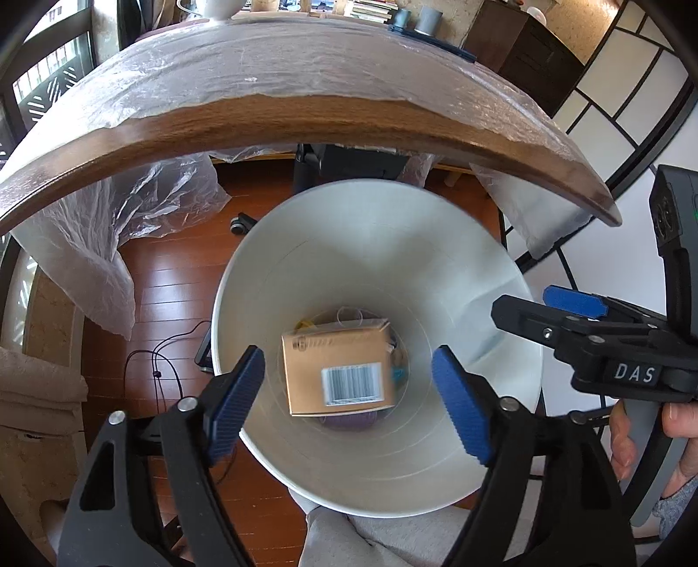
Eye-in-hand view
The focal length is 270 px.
Assess if the surface at x=463, y=92 is at a larger distance from the camera than the surface at x=427, y=455.
No.

Assess if the surface at x=531, y=197 is at a larger distance from the camera than the surface at x=398, y=494.
Yes.

Assess if the surface at x=438, y=436 is at a larger distance from the camera than the surface at x=258, y=410.
Yes.

Estimate depth: the surface at x=458, y=454. Reply in plain English.
The photo places the surface at x=458, y=454 at a depth of 197 mm.

I want to know how far the surface at x=463, y=92 is from the surface at x=258, y=410. Reply in plain English.
The surface at x=463, y=92 and the surface at x=258, y=410 are 317 mm apart.

how far the surface at x=438, y=436 from the surface at x=531, y=197
Reply in plain English.
A string stretched from the surface at x=438, y=436 to the surface at x=531, y=197 would measure 425 mm.

